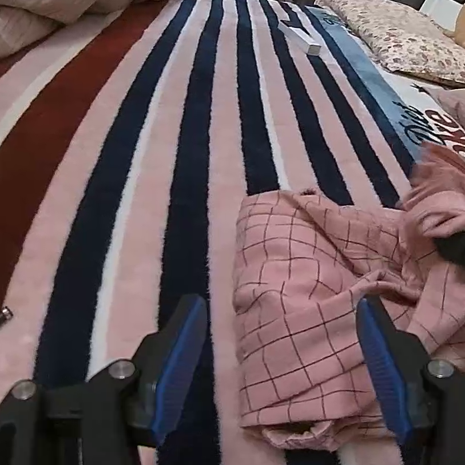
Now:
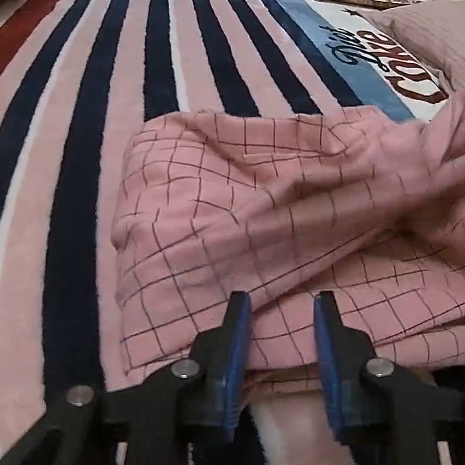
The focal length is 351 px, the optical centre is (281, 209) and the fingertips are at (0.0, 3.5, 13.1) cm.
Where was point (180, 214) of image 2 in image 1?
[300, 289]
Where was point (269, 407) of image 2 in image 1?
[354, 447]
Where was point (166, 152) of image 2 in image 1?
[283, 229]
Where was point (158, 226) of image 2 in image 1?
[285, 299]
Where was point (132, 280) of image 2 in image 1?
[255, 339]
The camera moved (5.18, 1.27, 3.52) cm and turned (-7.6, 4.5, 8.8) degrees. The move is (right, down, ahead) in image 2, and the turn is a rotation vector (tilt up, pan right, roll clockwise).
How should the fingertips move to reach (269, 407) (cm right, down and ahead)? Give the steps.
In image 1: (354, 447)
Lens distortion: too large to triangulate
Estimated depth ≈ 14.9 cm
Right of the camera ≈ -0.6 cm
Down from the camera ≈ 9.5 cm
Offset = (right, down, depth) - fingertips = (-0.6, 9.5, 14.9) - (0.0, 3.5, 13.1) = (-0.6, 6.0, 1.8) cm
Is that point where the fingertips would close? no
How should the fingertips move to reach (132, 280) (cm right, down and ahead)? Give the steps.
In image 1: (255, 339)
Lens distortion: too large to triangulate
Estimated depth ≈ 13.8 cm
Right of the camera ≈ -6.3 cm
Down from the camera ≈ 3.0 cm
Offset = (right, down, depth) - fingertips = (-6.3, 3.0, 13.8) - (0.0, 3.5, 13.1) = (-6.3, -0.5, 0.7) cm
Is that point where the fingertips would close? no
